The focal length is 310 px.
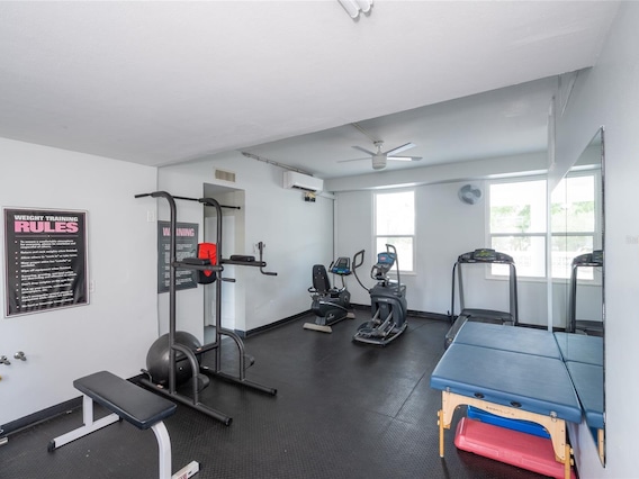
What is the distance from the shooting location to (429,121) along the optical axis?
138 inches

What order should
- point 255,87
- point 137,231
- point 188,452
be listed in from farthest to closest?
point 137,231 > point 188,452 > point 255,87

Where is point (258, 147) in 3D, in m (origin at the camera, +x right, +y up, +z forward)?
(-0.87, 1.29, 4.36)

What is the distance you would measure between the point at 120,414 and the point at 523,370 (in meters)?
2.60

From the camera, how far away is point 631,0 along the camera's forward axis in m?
1.06

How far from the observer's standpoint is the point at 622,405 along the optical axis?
1.19 m

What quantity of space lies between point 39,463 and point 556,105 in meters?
5.00

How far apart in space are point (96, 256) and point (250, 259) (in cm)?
151

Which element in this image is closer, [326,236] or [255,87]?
[255,87]

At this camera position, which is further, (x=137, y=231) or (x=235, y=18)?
(x=137, y=231)

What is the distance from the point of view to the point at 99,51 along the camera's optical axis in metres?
1.32

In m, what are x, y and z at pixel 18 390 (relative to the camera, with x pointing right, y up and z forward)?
(-2.42, -1.22, 2.40)

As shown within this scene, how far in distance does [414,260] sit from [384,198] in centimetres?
140

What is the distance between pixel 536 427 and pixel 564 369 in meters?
0.45

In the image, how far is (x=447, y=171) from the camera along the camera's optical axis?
17.7 ft

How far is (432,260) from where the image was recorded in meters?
5.98

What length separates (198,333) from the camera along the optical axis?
152 inches

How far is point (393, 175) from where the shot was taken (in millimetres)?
5865

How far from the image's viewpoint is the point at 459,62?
1.50 meters

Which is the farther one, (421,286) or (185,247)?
(421,286)

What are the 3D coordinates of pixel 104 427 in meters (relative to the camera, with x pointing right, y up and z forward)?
(-1.75, -1.52, 2.44)

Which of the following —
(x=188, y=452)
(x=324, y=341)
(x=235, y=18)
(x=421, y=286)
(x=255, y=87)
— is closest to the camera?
(x=235, y=18)

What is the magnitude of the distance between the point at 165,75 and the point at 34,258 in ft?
6.83
